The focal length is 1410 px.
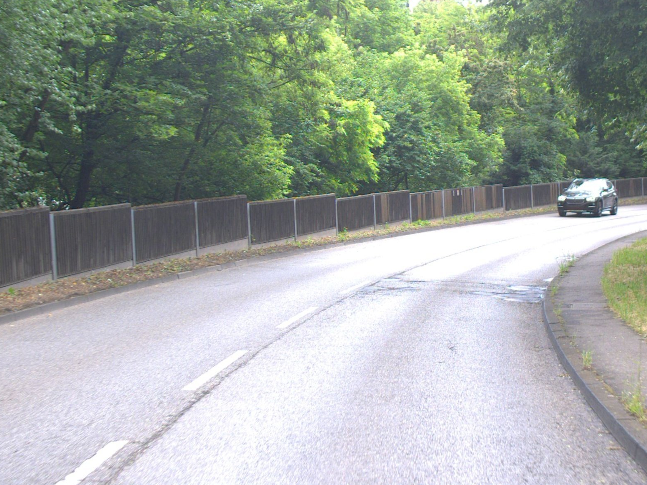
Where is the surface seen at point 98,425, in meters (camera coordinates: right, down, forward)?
(-1.62, 1.31, 10.21)

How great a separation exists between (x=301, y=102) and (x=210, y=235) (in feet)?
48.2

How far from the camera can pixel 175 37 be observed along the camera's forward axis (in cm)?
3112

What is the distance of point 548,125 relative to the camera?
67.9 m

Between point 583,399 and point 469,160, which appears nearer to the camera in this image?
point 583,399

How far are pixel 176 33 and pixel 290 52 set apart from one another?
5.78 meters

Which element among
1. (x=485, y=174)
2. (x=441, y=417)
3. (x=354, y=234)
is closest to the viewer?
(x=441, y=417)

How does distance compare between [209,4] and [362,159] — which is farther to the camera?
[362,159]

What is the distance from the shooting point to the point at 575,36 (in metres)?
24.9

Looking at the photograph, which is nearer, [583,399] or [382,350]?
[583,399]

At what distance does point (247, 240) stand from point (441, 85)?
1028 inches

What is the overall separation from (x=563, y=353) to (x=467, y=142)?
1777 inches

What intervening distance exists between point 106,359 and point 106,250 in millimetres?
8812

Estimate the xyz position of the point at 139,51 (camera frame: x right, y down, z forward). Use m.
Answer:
(-4.05, -4.20, 31.17)

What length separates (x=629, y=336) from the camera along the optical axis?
52.8 ft

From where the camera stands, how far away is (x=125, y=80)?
29210mm

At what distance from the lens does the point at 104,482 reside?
7.93m

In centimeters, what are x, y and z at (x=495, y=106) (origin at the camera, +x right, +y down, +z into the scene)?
(758, -593, 6213)

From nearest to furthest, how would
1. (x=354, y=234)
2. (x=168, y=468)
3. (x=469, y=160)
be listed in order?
(x=168, y=468), (x=354, y=234), (x=469, y=160)

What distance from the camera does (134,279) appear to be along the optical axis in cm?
2307

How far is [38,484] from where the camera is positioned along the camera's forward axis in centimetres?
789

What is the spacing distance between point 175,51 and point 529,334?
14440mm

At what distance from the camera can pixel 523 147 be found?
220 ft
